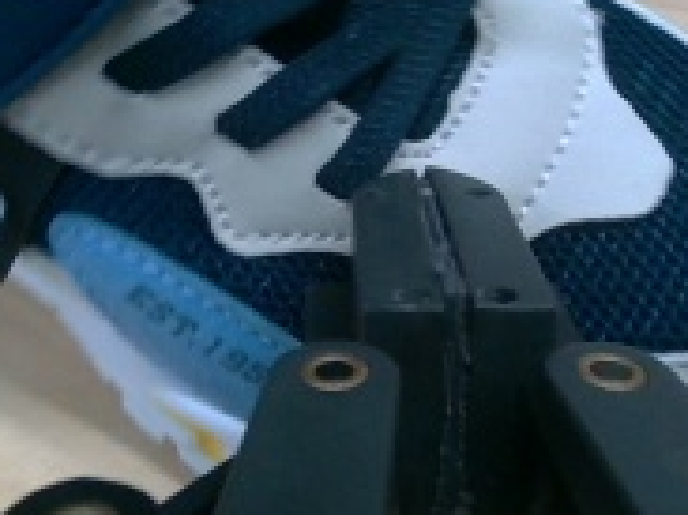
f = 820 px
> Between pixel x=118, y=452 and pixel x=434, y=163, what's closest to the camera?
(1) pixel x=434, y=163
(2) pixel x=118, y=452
1
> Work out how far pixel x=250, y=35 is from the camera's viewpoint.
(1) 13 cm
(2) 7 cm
1
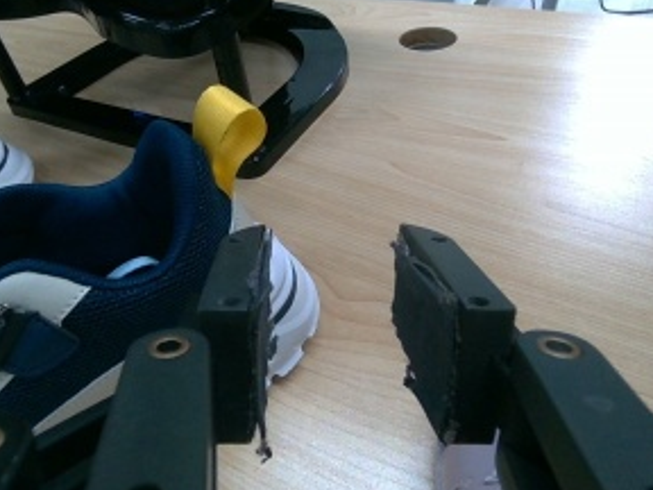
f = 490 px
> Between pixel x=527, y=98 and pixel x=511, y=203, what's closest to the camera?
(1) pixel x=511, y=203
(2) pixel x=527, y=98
1
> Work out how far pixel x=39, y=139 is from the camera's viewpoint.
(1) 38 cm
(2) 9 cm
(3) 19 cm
1
